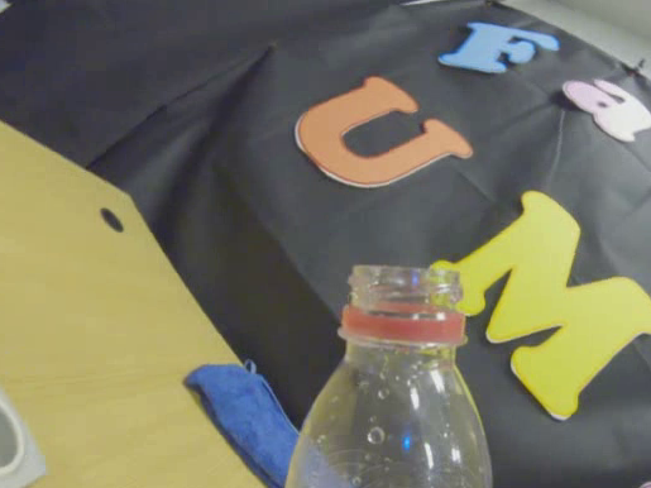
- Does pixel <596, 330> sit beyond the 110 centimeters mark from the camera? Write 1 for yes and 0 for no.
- 0
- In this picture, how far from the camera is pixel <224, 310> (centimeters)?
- 72.9 centimeters, roughly.
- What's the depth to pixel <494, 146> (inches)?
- Somewhere near 32.5 inches.
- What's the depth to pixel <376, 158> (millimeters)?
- It's 825 millimeters away.
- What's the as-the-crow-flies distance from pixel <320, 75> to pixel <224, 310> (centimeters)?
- approx 68.7 centimeters
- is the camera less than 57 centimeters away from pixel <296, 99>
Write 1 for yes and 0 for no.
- 0
